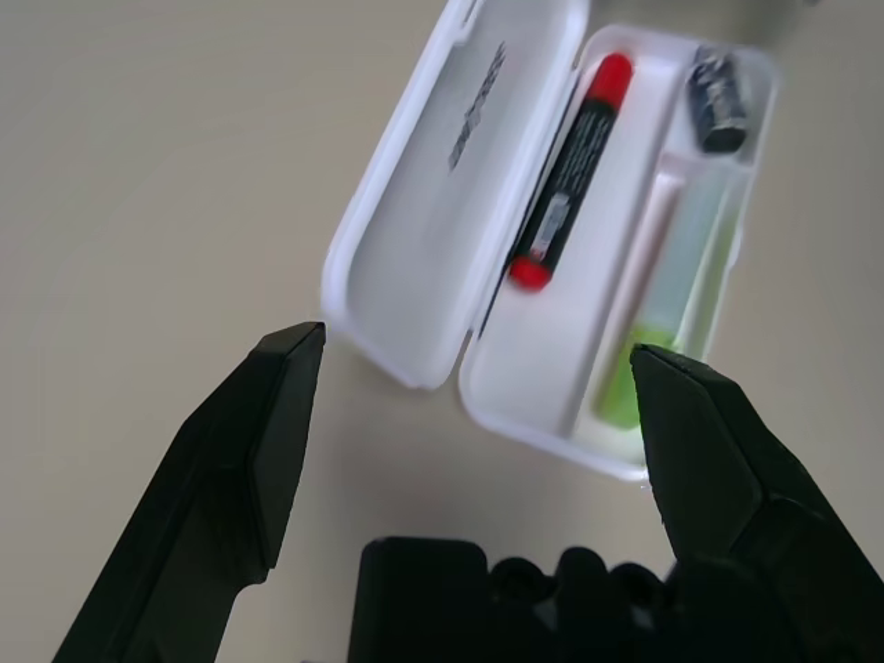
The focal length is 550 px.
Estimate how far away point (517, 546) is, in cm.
19.7
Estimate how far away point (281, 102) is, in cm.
28.4
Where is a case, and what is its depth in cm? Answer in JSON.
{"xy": [416, 263], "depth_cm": 17.8}
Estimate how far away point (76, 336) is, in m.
0.26
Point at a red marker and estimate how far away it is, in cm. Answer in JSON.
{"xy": [547, 228], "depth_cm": 22.2}
